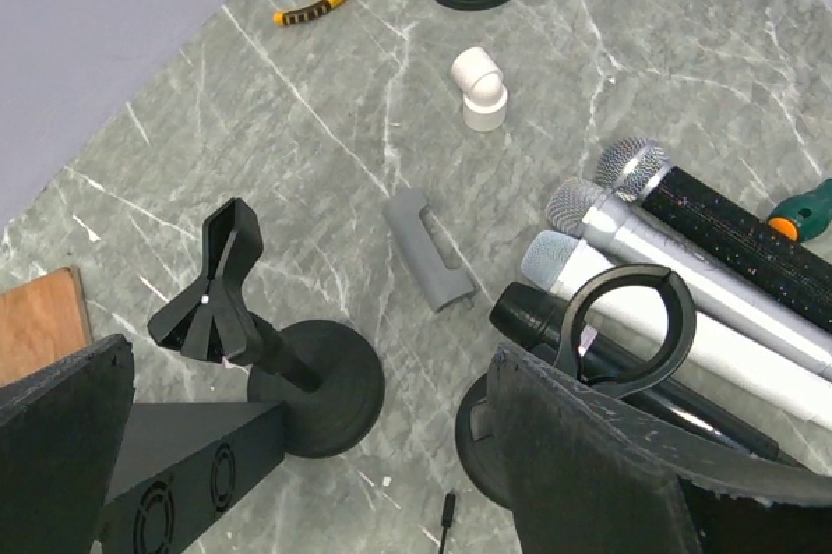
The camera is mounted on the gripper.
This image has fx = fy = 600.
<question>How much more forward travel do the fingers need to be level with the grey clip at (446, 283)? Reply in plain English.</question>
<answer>Looks like 21.9cm.</answer>
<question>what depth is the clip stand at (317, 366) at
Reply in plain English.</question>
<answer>I'd say 47.5cm.</answer>
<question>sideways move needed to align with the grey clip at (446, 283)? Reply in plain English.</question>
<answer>About 9.2cm right, I think.</answer>
